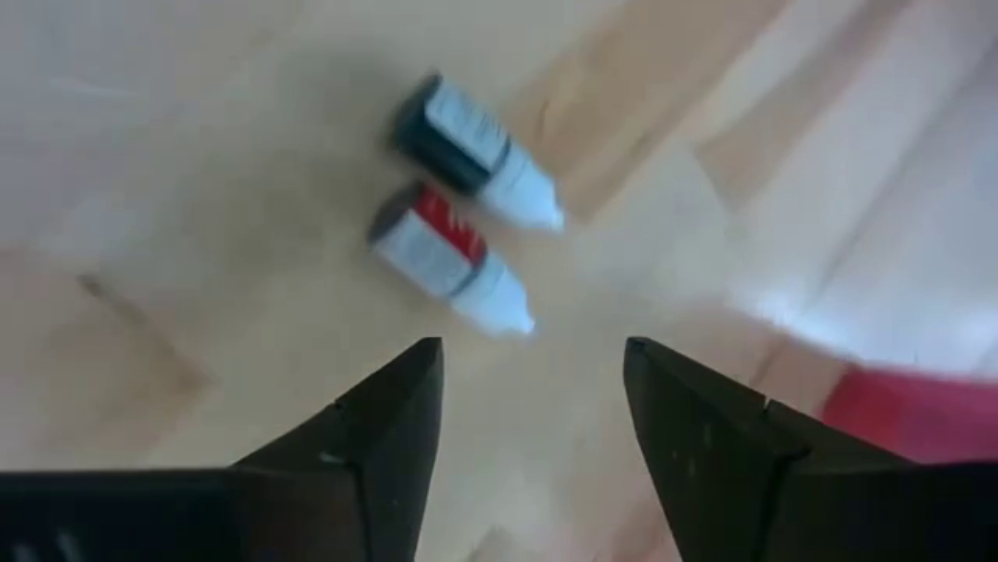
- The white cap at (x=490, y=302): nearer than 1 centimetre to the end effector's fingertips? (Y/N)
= N
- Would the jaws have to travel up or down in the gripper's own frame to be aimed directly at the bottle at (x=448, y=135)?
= up
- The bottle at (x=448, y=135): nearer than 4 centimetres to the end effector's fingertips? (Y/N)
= N
